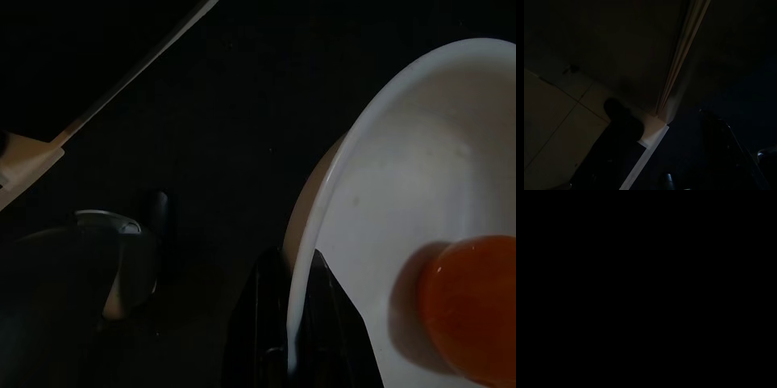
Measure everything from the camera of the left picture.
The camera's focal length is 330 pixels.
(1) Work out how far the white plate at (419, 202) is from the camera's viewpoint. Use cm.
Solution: 13.6 centimetres
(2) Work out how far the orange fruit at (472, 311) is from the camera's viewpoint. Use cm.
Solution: 11.1 centimetres
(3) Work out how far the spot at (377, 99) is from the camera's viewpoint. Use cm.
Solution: 7.1 centimetres
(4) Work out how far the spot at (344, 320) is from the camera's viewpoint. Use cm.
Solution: 7.0 centimetres
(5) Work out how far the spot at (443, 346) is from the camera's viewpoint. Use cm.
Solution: 11.9 centimetres
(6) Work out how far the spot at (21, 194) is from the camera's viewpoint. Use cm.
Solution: 59.2 centimetres
